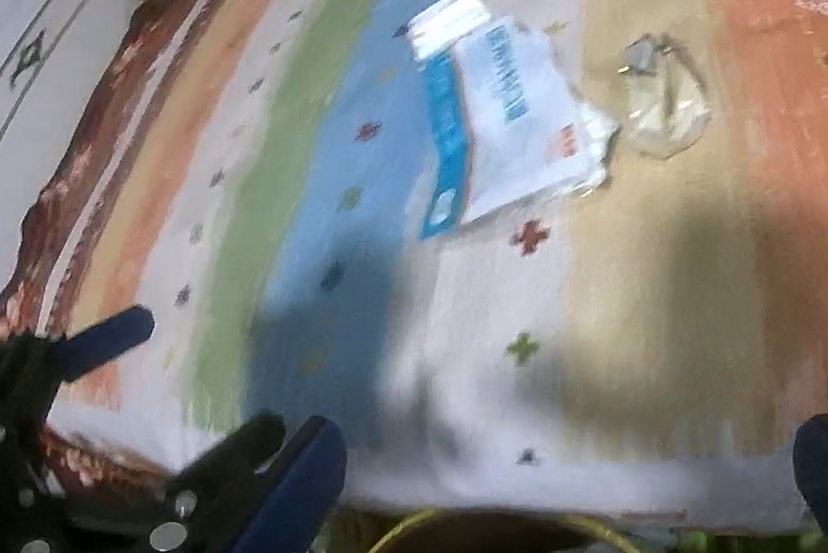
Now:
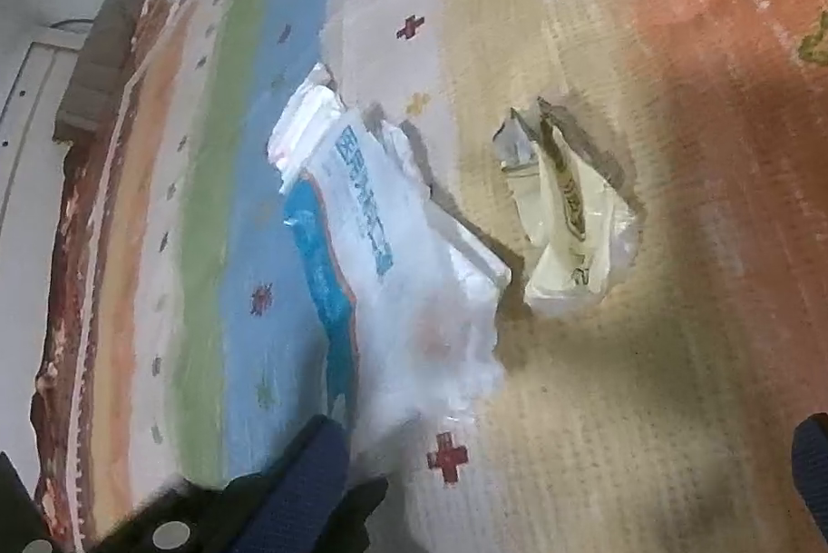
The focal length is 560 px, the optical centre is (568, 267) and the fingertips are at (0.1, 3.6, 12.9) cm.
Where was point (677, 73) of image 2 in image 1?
[745, 51]
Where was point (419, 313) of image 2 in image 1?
[545, 140]
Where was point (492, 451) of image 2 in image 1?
[570, 234]
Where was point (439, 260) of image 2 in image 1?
[570, 110]
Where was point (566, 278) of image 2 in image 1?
[662, 127]
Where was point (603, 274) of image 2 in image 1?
[682, 136]
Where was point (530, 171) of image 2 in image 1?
[647, 72]
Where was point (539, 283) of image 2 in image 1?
[637, 135]
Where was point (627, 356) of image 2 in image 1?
[683, 188]
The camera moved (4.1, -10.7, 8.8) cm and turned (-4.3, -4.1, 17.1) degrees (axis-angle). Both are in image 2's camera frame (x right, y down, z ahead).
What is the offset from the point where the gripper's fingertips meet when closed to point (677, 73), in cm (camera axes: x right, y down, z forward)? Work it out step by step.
In image 1: (745, 51)
Lens distortion: too large to triangulate
Depth by eye: about 20.2 cm
Right of the camera: about 4.1 cm
Down from the camera: about -7.4 cm
From the fingertips = (right, down, depth) - fingertips = (4.1, -7.4, 20.2) - (0.1, 3.6, 12.9) = (4.0, -11.0, 7.3) cm
Between the fingers? no
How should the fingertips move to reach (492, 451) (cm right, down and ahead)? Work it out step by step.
In image 1: (570, 234)
Lens distortion: small
Corrected for the turn = (570, 234) rotated by (4.3, 4.1, -17.1) degrees = (594, 187)
Shift in y = 187 - 451 = -264 px
Pixels from centre = 187 - 267 = -80 px
Depth = (focal length * move down - pixels from centre * move ahead) / shift = (560 * (-10.7) - (-80) * 8.8) / (-264) = (-5992 - (-704)) / (-264) = -5288 / (-264) = 20.0 cm
Right of the camera: about -2.8 cm
Down from the camera: about 6.9 cm
From the fingertips = (right, down, depth) - fingertips = (-2.8, 6.9, 20.0) - (0.1, 3.6, 12.9) = (-2.9, 3.3, 7.1) cm
Between the fingers? no
